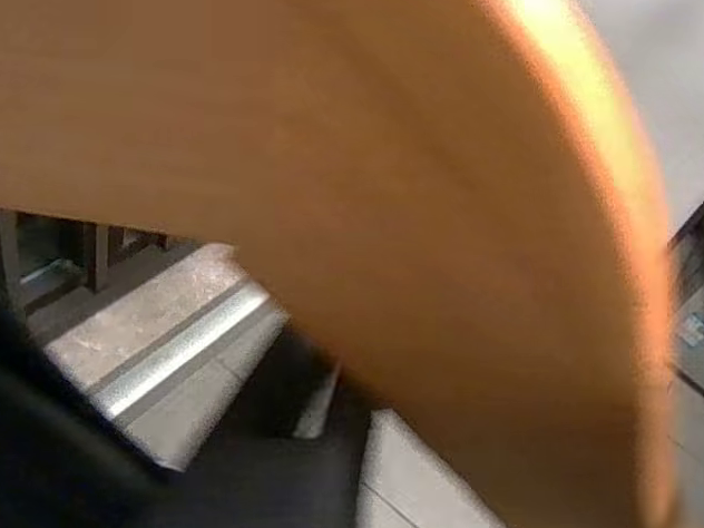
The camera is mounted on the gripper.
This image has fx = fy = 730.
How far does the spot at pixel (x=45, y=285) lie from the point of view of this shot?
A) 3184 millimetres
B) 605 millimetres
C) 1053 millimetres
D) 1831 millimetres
C
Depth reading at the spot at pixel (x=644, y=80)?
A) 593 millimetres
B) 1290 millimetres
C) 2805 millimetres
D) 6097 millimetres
B
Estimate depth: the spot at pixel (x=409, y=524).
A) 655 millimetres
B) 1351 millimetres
B
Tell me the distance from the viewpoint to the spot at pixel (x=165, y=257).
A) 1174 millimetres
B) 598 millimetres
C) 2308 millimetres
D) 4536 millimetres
A
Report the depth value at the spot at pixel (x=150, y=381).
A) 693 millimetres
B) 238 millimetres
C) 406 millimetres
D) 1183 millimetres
D
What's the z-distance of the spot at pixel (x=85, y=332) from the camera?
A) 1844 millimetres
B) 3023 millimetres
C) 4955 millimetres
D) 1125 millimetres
D
